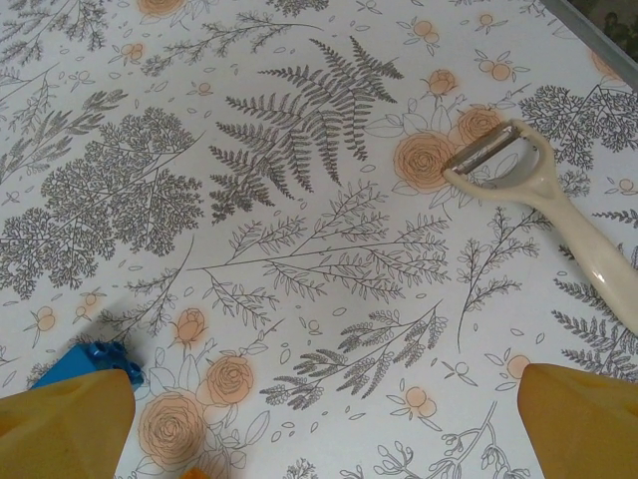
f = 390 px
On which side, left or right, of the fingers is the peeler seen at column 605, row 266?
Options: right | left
right
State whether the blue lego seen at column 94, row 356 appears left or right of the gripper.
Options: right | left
left
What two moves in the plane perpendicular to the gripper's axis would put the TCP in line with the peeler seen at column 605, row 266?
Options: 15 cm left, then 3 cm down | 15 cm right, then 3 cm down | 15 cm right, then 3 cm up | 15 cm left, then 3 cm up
15 cm right, then 3 cm down
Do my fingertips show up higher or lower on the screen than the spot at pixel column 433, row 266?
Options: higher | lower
lower
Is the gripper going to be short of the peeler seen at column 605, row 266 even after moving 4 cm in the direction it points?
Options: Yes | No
Yes
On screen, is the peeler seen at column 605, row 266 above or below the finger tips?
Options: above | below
above
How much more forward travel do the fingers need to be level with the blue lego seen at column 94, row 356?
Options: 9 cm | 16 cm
9 cm
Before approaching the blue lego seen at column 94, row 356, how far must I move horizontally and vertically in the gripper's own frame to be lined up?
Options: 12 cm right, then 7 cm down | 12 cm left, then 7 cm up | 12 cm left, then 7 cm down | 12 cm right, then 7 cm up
12 cm left, then 7 cm down
